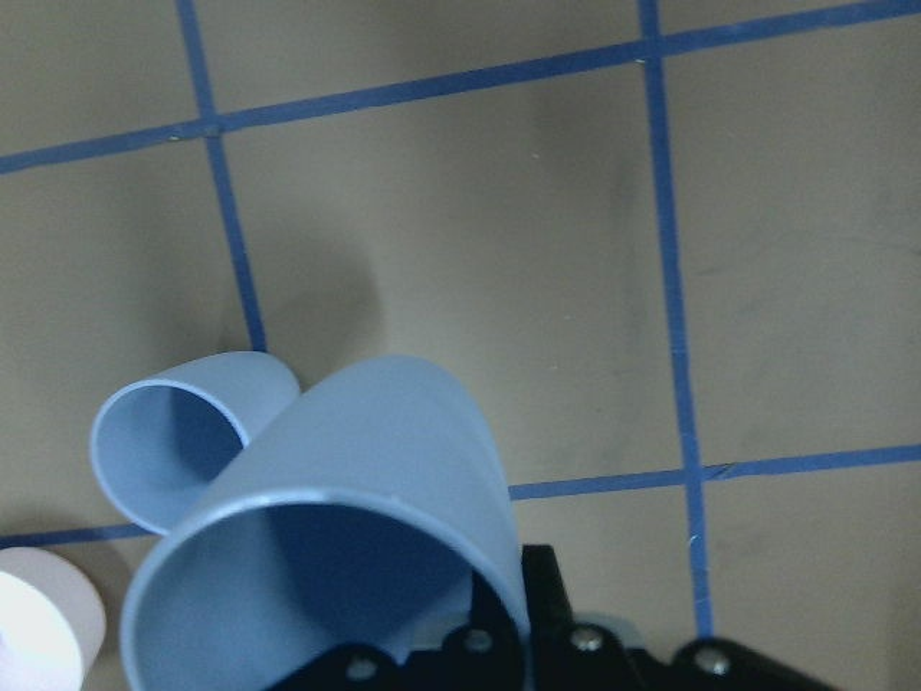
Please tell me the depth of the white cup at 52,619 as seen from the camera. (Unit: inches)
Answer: 17
